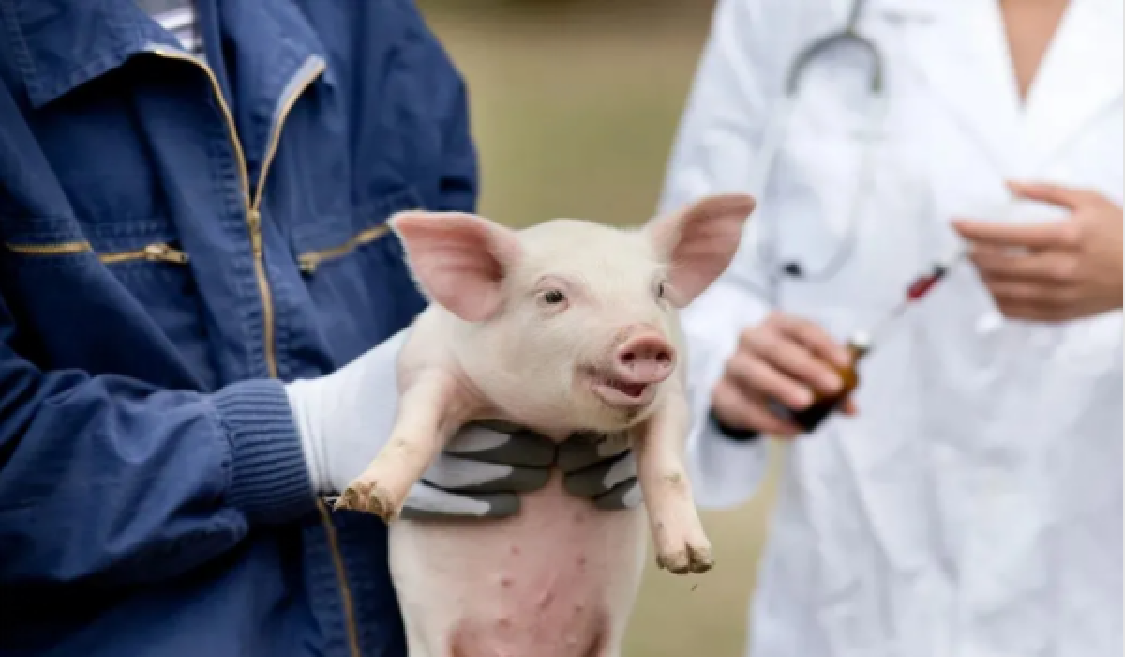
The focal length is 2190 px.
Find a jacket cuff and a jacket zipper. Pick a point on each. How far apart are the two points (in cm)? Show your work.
Jacket cuff: at (265, 453), depth ≈ 141.8 cm
Jacket zipper: at (246, 192), depth ≈ 146.0 cm
Offset across the image ≈ 17.3 cm
Depth offset = 146.0 - 141.8 = 4.2 cm
Total distance = sqrt(offset across the image^2 + depth offset^2) = sqrt(17.3^2 + 4.2^2) = 17.8 cm
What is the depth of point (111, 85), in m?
1.419
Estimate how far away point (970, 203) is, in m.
1.841
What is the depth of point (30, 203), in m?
1.353
